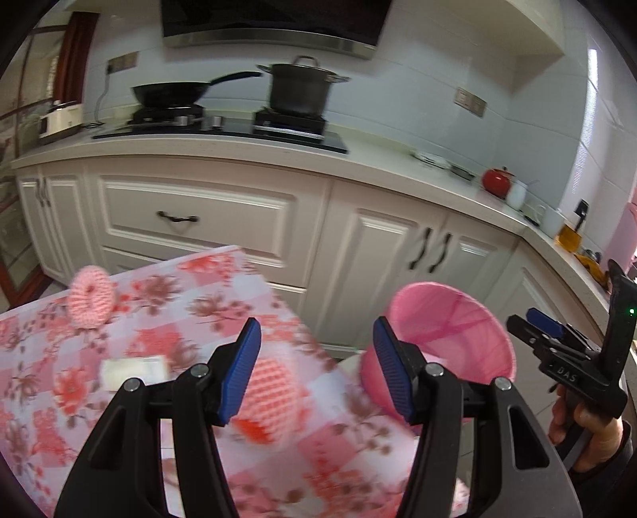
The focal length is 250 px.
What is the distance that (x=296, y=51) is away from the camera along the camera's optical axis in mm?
723

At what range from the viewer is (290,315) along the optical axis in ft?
1.205

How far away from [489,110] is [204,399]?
1358mm

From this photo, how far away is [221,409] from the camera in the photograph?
0.064m

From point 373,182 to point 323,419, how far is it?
1.398 feet

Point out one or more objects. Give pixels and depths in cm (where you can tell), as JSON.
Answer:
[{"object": "rolled pink foam ring", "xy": [92, 297]}, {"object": "crumpled white paper", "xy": [133, 369], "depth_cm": 20.2}, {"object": "pink foam fruit net", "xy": [267, 391]}]

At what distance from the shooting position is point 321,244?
1.955 feet

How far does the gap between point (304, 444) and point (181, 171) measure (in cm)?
57.4

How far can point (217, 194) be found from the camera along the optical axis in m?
0.524

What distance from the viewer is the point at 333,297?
69.2cm

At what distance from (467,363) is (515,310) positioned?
0.331 meters

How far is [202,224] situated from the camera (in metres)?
0.565

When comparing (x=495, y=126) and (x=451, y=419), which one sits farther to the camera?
(x=495, y=126)

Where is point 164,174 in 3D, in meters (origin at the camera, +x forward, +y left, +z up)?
(0.482, 0.368, 0.211)

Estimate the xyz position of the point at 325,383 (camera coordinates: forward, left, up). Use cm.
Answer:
(28.5, -1.0, -15.4)

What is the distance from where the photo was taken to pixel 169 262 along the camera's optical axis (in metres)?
0.396

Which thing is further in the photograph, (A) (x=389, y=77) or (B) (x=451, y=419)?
(A) (x=389, y=77)

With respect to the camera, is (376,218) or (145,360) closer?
(145,360)
